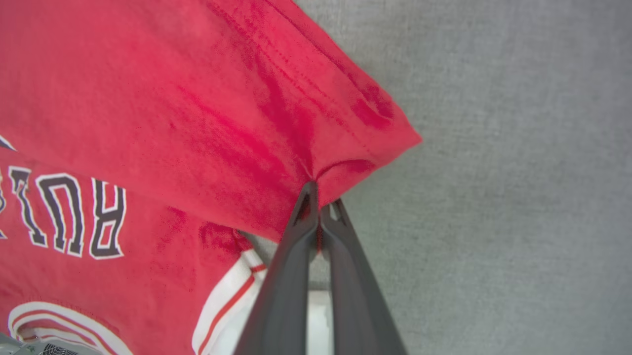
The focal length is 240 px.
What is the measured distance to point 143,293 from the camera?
0.509 ft

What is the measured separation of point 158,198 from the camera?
13.0 cm

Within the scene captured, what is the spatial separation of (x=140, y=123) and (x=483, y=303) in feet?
0.72

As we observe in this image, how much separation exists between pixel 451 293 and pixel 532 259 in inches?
1.90

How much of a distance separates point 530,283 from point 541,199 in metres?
0.05

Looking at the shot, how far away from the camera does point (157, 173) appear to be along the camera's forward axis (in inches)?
4.98

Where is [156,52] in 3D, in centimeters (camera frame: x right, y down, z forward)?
(-7.4, -5.8, 11.1)

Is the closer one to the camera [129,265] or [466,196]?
[466,196]

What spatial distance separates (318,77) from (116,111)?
0.10 metres

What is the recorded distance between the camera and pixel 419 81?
0.361ft

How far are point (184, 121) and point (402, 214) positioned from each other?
122 millimetres

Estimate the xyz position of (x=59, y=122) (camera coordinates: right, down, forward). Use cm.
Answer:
(-13.8, -2.9, 12.4)

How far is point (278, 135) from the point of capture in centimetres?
11.7

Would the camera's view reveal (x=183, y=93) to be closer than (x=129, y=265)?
Yes

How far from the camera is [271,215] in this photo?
128 millimetres

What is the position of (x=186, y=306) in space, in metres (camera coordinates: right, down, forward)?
(-0.083, 0.085, 0.153)

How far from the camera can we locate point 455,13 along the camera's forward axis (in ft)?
0.34

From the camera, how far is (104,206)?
0.458ft

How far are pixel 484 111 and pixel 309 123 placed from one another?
8.3 cm

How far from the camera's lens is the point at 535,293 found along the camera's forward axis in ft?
0.45
